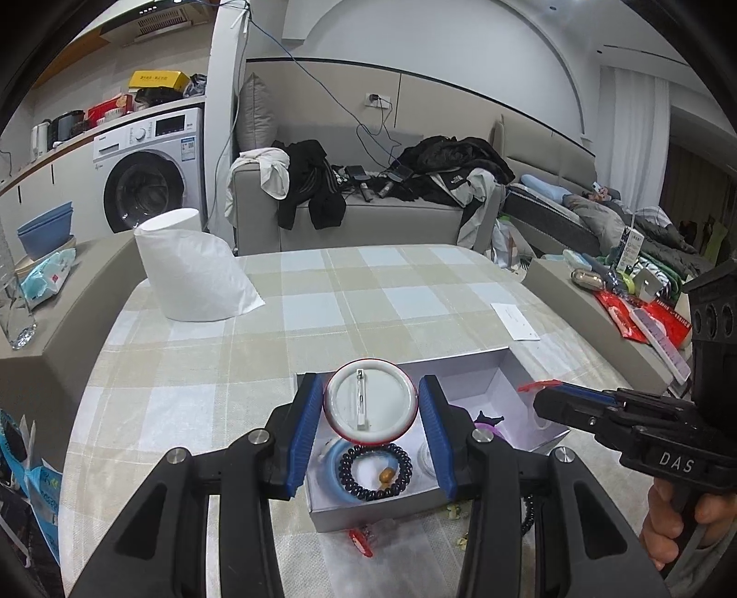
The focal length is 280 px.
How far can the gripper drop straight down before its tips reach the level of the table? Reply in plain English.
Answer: The fingertips are 4.1 in off the table.
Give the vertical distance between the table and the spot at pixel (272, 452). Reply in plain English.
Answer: Measured up from the table, the spot at pixel (272, 452) is at 5.1 in.
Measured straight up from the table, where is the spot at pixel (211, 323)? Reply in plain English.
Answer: The spot at pixel (211, 323) is 0.0 in above the table.
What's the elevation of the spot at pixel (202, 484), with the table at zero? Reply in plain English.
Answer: Measured up from the table, the spot at pixel (202, 484) is at 5.1 in.
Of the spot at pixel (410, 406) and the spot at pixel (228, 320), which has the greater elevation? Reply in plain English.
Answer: The one that's higher is the spot at pixel (410, 406).
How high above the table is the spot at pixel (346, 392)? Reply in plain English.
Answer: Relative to the table, the height of the spot at pixel (346, 392) is 4.2 in.
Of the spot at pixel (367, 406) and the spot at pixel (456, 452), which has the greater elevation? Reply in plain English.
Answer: Of the spot at pixel (367, 406) and the spot at pixel (456, 452), the spot at pixel (456, 452) is higher.
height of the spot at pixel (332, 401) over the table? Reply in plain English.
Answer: Relative to the table, the height of the spot at pixel (332, 401) is 4.1 in.
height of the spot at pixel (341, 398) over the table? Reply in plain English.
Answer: Measured up from the table, the spot at pixel (341, 398) is at 4.1 in.
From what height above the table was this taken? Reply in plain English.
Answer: The camera is 8.1 in above the table.
